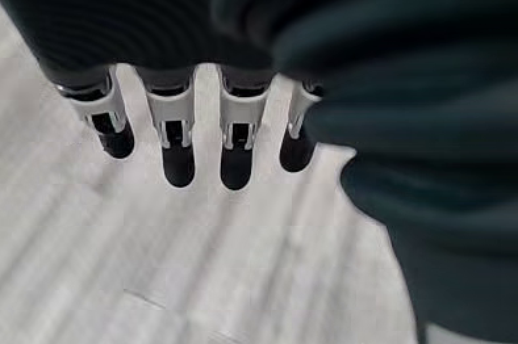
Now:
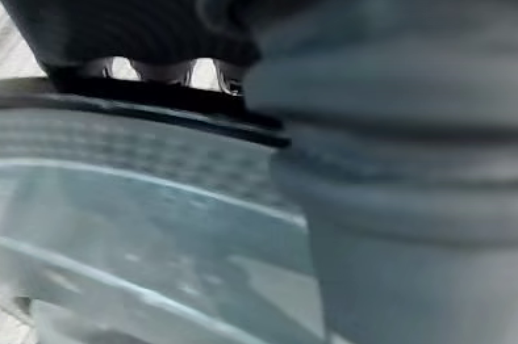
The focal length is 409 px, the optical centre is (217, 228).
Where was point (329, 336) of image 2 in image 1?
on the gripper
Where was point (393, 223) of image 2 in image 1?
moved
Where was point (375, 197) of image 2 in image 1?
moved
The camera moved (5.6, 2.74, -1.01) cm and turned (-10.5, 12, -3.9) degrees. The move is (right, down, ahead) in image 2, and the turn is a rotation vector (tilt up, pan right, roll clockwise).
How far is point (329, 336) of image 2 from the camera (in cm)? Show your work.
Same point in image 1: it moves with the camera, so can't triangulate
Depth ≈ 8.6 cm
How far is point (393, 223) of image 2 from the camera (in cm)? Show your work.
Same point in image 1: it moved, so can't triangulate
Depth ≈ 6.3 cm
